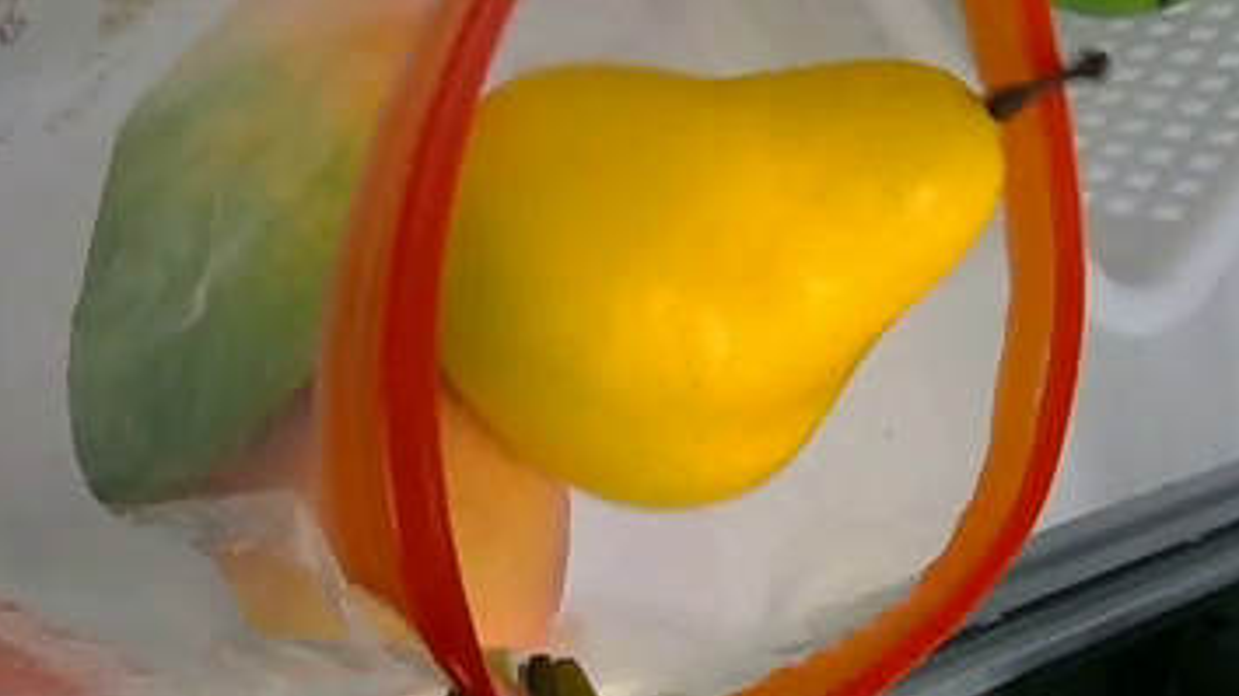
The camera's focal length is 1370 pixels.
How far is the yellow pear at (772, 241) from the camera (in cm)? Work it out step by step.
Real size ≈ 6.2 cm
Endpoints: (768, 76), (778, 471)
Size in the image = sqrt((778 - 768)^2 + (471 - 76)^2) = 395 px
Depth = focal length * real size / size in the image = 1370 * 6.2 / 395 = 21.5 cm
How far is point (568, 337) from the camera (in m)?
0.203
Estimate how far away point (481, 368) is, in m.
0.212
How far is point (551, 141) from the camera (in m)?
0.205
